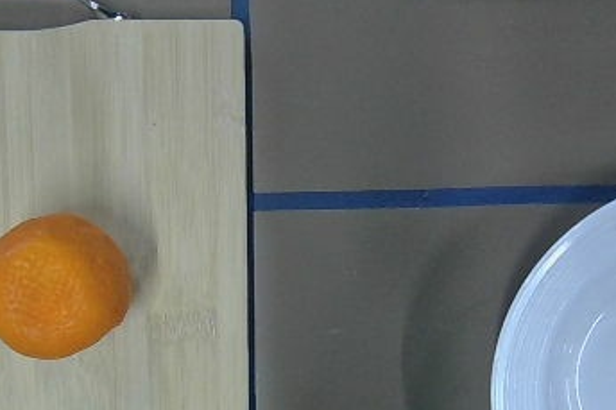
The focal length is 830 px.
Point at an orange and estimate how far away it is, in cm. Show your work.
Position in the image: (54, 283)
Endpoints: (23, 222), (85, 347)
Apparent size = sqrt((85 - 23)^2 + (347 - 222)^2) = 140 px
Actual size ≈ 6.8 cm
Depth = focal length * actual size / apparent size = 830 * 6.8 / 140 = 40.3 cm
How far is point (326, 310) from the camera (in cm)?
47.1
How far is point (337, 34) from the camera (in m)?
0.446
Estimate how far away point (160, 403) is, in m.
0.471
